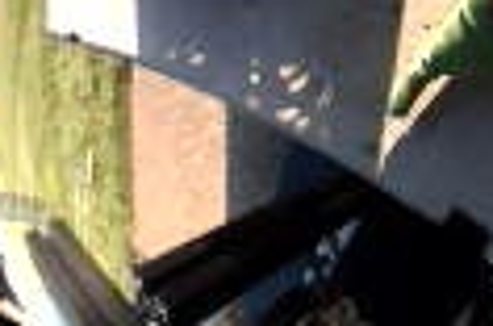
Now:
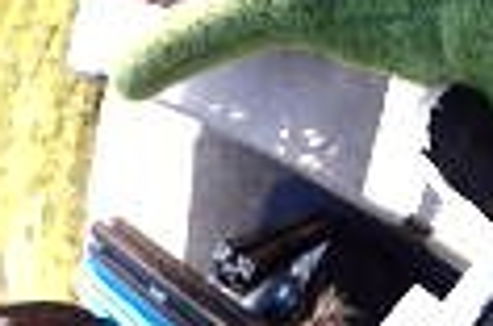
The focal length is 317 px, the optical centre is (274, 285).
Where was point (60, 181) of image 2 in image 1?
[103, 141]
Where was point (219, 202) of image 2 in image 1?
[256, 157]
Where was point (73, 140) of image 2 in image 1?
[109, 97]
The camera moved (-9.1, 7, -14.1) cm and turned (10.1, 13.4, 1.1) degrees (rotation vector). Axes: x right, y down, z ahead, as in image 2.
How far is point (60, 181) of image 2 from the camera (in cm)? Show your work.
Same point in image 1: (103, 141)
Lens distortion: too large to triangulate
Depth by eye ≈ 151.9 cm
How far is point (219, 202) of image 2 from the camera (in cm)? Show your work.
Same point in image 1: (256, 157)
Lens distortion: too large to triangulate
Depth by eye ≈ 110.4 cm
